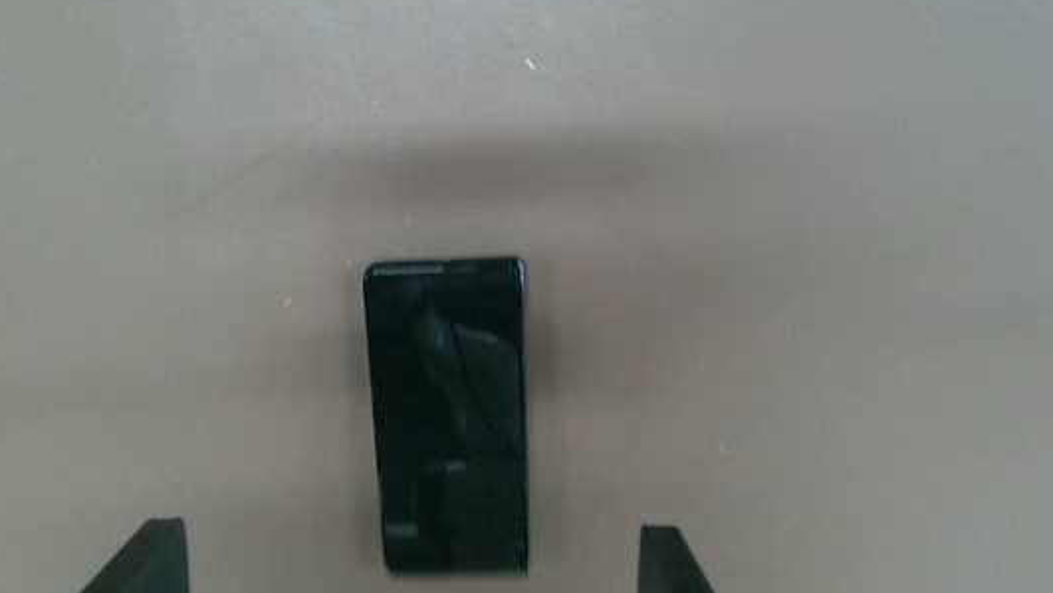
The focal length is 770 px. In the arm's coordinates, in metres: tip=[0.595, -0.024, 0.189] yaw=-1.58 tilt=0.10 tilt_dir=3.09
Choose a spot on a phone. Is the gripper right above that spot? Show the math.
Phone: pixel (441, 318)
Going straight down, the gripper lands at: (443, 311)
Offset right in the image ≈ -0.001 m
Offset up in the image ≈ -0.003 m
Image right, in the arm's axes = (cos(yaw), sin(yaw)) = (cos(-1.58), sin(-1.58)) = (-0.009, -1.000)
Image up, in the arm's axes = (-sin(yaw), cos(yaw)) = (1.000, -0.009)
Move = offset right · image right + offset up · image up = -0.001 · (-0.009, -1.000) + (-0.003) · (1.000, -0.009) = (-0.003, 0.001) m
Target = tip + move = (0.595, -0.024) + (-0.003, 0.001) = (0.592, -0.023) m
Distance to move = √((-0.003)² + 0.001²) = 0.003 m
Lined up (within 0.02 m)? 0.003 < 0.02, so yes
